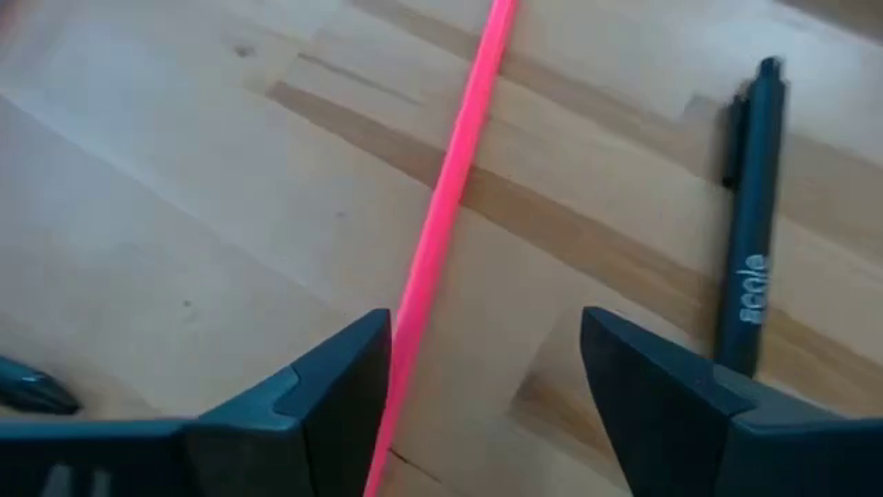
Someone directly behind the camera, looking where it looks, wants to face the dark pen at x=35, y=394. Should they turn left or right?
left
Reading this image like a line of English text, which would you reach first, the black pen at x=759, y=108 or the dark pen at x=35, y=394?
the dark pen
